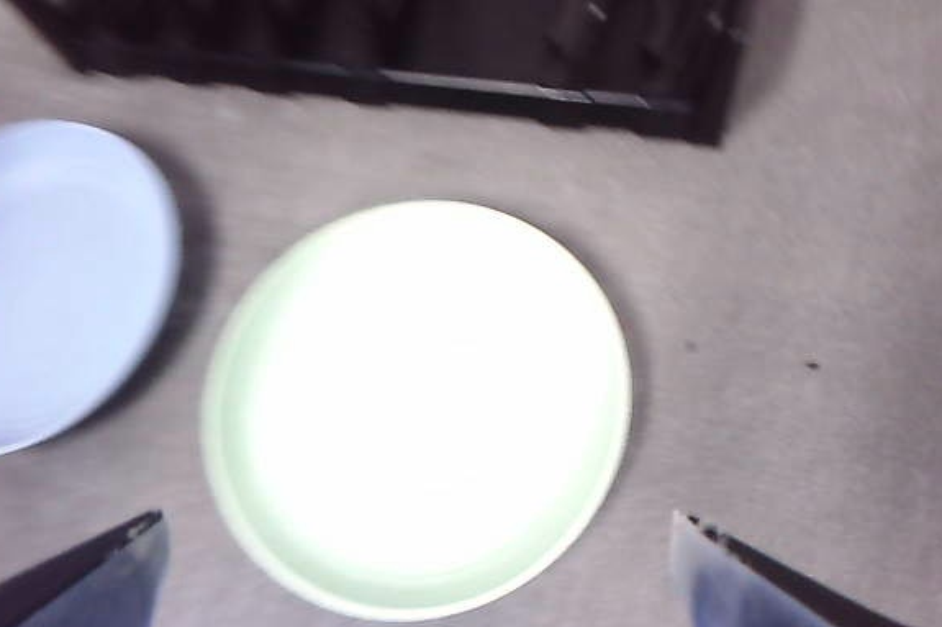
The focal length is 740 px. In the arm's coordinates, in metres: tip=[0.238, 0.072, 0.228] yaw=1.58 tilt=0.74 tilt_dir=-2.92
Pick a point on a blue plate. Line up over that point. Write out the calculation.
Blue plate: at (23, 287)
Spot straight below the gripper: (522, 607)
Error right in the picture: about -0.280 m
Error up in the picture: about 0.178 m
Picture right, in the arm's axes = (cos(yaw), sin(yaw)) = (cos(1.58), sin(1.58)) = (-0.009, 1.000)
Picture up, in the arm's axes = (-sin(yaw), cos(yaw)) = (-1.000, -0.009)
Move = error right * picture right + error up * picture up = -0.280 * (-0.009, 1.000) + 0.178 * (-1.000, -0.009) = (-0.175, -0.282) m
Goal = tip + move = (0.238, 0.072) + (-0.175, -0.282) = (0.063, -0.210) m
Length of the move = sqrt((-0.175)^2 + (-0.282)^2) = 0.332 m
Lined up before the move (within 0.02 m)? 0.332 >= 0.02, so no
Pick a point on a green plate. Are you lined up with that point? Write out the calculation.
Green plate: at (416, 410)
Spot straight below the gripper: (522, 607)
Error right in the picture: about -0.048 m
Error up in the picture: about 0.093 m
Picture right, in the arm's axes = (cos(yaw), sin(yaw)) = (cos(1.58), sin(1.58)) = (-0.009, 1.000)
Picture up, in the arm's axes = (-sin(yaw), cos(yaw)) = (-1.000, -0.009)
Move = error right * picture right + error up * picture up = -0.048 * (-0.009, 1.000) + 0.093 * (-1.000, -0.009) = (-0.093, -0.049) m
Goal = tip + move = (0.238, 0.072) + (-0.093, -0.049) = (0.145, 0.023) m
Length of the move = sqrt((-0.093)^2 + (-0.049)^2) = 0.105 m
Lined up (within 0.02 m)? 0.105 >= 0.02, so no
